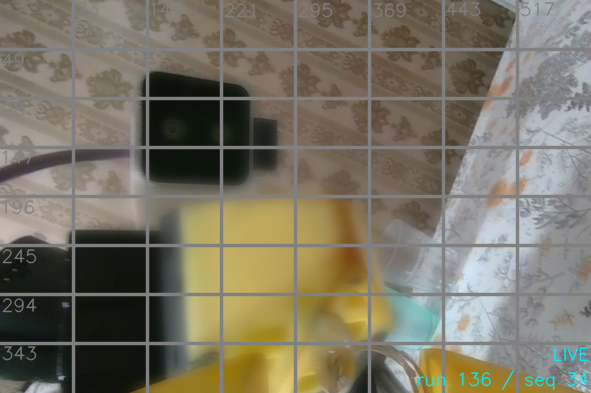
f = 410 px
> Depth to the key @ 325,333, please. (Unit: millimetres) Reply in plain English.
The distance from the camera to the key @ 325,333 is 89 millimeters.
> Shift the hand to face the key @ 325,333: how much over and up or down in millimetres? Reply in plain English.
To point right at the key @ 325,333, I need to shift 4 millimeters to the left and 11 millimeters up.
